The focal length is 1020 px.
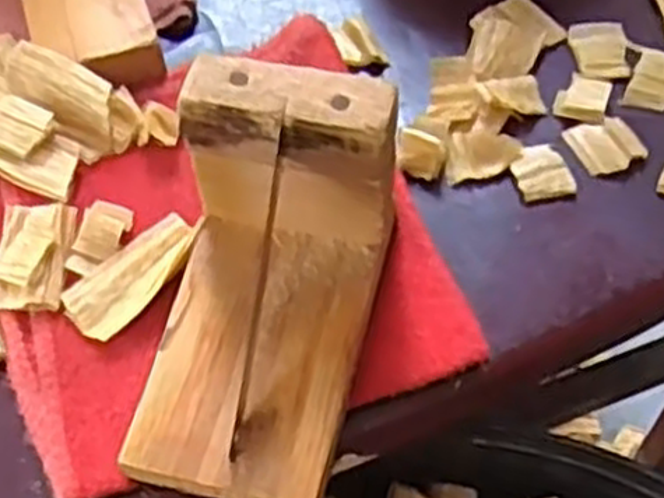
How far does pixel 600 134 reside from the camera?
0.368 m

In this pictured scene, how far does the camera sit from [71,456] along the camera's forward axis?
31.5 centimetres

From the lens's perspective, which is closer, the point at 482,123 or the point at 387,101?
the point at 387,101

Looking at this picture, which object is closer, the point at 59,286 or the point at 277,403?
the point at 277,403

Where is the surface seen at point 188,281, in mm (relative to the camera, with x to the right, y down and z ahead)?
(-47, 11, 329)

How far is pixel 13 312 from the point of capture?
33.9 cm

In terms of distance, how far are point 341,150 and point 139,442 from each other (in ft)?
0.347

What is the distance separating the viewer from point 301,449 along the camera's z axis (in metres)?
0.298

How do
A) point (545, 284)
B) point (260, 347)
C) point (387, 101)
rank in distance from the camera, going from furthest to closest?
point (545, 284) > point (260, 347) > point (387, 101)

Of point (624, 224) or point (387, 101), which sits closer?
point (387, 101)

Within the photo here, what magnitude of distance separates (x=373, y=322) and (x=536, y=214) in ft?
0.243

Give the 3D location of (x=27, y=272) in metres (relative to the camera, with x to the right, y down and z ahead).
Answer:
(-0.102, 0.008, 0.338)

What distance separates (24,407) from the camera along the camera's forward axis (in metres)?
0.326

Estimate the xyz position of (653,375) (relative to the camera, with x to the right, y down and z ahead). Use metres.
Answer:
(0.163, 0.064, 0.516)

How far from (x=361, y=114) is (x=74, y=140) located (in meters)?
0.135

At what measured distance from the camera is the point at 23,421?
32.6cm

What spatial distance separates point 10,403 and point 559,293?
0.187 metres

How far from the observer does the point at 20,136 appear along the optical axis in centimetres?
36.3

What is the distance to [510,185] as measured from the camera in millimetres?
364

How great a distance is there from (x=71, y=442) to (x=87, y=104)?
121mm

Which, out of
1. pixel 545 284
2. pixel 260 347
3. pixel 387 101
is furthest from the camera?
pixel 545 284

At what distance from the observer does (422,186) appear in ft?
1.203

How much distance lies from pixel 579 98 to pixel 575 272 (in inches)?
2.74
